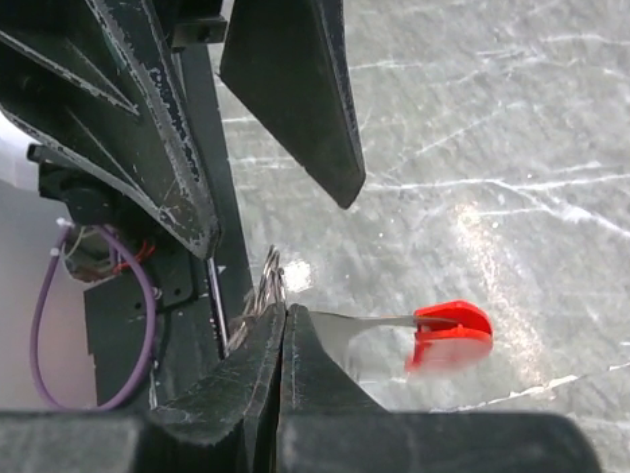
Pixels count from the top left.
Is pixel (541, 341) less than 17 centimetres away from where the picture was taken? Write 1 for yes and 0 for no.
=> 0
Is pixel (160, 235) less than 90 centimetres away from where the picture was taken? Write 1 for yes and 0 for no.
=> 1
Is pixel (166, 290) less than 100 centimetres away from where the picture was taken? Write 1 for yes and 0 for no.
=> 1
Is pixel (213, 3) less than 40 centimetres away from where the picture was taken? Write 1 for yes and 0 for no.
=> 1
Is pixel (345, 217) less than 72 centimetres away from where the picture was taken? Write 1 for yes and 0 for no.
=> 1
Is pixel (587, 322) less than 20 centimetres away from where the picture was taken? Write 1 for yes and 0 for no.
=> 0
